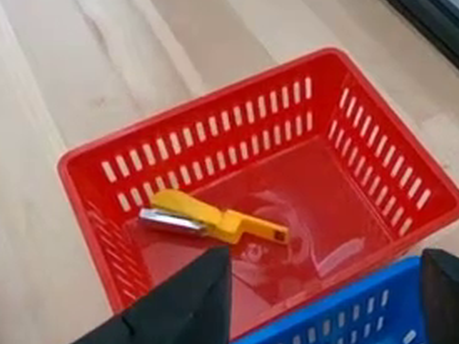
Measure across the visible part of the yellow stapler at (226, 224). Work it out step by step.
Real size ≈ 7.3 cm
Opposite edges: (152, 204), (287, 241)
Size in pixels = sqrt((287 - 152)^2 + (241 - 204)^2) = 140 px
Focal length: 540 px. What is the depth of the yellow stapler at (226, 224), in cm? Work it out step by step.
Distance from the camera = focal length * real size / size in pixels = 540 * 7.3 / 140 = 28.2 cm
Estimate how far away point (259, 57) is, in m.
0.36
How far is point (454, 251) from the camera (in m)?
0.29
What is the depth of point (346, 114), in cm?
29.6
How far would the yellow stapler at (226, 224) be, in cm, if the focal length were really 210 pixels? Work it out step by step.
Distance from the camera = focal length * real size / size in pixels = 210 * 7.3 / 140 = 10.9 cm
